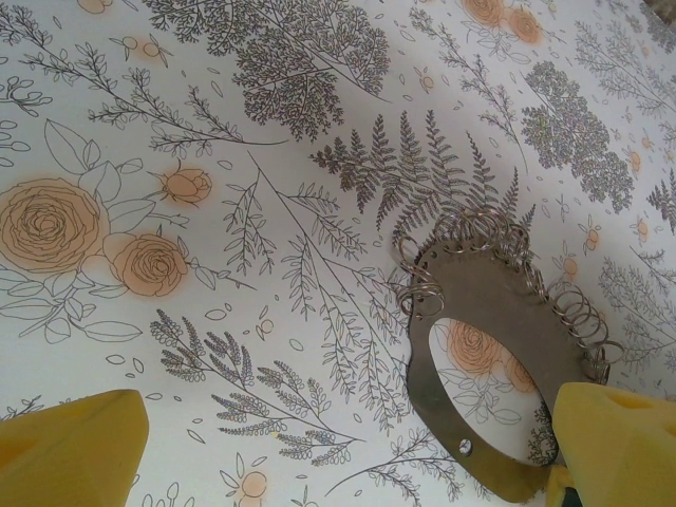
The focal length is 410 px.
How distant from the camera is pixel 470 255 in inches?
9.67

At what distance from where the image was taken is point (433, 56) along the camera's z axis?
0.867 ft

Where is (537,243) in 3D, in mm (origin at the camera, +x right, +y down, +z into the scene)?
(130, -7, 271)

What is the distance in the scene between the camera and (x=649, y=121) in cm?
35.4

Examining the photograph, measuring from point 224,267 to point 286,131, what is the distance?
0.078 metres

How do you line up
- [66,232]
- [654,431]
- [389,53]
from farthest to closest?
[389,53] → [66,232] → [654,431]

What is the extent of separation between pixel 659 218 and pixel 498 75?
0.608 ft

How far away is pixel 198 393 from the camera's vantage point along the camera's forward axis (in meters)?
0.174

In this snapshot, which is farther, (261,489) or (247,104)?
(247,104)

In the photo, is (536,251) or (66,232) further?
(536,251)

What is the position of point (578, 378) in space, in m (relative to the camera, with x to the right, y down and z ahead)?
(0.153, 0.080, 0.263)

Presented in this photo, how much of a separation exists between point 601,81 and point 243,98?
0.301m

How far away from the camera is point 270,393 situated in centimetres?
18.6

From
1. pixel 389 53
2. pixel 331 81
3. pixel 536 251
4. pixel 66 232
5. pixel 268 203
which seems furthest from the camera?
pixel 536 251

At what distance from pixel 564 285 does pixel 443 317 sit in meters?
0.104

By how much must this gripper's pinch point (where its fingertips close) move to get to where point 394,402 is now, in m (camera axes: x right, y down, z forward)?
(0.025, 0.042, 0.116)

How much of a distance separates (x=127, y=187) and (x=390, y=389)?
0.514 feet

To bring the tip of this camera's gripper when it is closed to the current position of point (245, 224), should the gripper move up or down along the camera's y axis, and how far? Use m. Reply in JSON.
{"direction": "up", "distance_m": 0.048}

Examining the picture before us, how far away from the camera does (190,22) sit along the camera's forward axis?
0.202 m

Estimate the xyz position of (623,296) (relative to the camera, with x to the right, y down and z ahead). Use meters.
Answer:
(0.206, 0.031, 0.298)

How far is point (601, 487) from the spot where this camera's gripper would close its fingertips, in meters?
0.051

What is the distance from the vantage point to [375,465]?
0.655 feet

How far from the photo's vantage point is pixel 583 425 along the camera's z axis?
83 millimetres

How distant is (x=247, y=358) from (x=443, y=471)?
4.72 inches

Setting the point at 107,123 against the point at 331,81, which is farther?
the point at 331,81

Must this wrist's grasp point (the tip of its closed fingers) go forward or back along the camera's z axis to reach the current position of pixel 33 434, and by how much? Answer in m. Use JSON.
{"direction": "back", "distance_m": 0.022}

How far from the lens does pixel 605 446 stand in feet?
0.250
